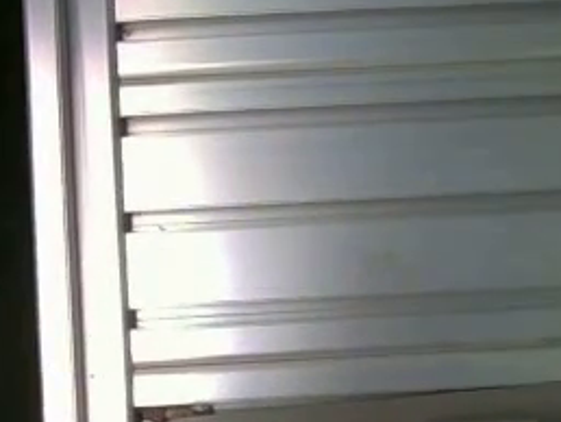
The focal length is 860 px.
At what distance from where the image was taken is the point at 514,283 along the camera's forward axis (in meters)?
0.352

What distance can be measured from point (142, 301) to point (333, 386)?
85 millimetres

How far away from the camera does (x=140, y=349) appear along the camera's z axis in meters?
0.343

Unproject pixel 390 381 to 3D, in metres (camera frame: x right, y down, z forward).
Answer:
(0.044, 0.069, 0.344)

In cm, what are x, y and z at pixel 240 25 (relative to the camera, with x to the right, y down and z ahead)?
(-1.7, -7.5, 36.4)

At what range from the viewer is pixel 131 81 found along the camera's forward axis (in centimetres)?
35.9

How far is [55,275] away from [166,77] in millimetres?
93

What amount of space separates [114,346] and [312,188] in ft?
0.338

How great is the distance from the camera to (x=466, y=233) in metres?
0.354

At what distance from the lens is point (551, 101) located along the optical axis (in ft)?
1.191

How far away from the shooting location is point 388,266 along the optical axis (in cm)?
35.1

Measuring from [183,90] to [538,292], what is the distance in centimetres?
16.7

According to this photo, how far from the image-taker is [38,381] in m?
1.130

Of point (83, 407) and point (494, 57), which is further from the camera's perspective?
point (494, 57)

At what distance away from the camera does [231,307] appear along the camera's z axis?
347mm

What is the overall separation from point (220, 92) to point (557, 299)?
161 millimetres

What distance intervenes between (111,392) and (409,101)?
170mm

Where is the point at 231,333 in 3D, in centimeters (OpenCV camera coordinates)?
(-2.0, 5.0, 34.5)

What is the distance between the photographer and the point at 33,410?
112.3cm
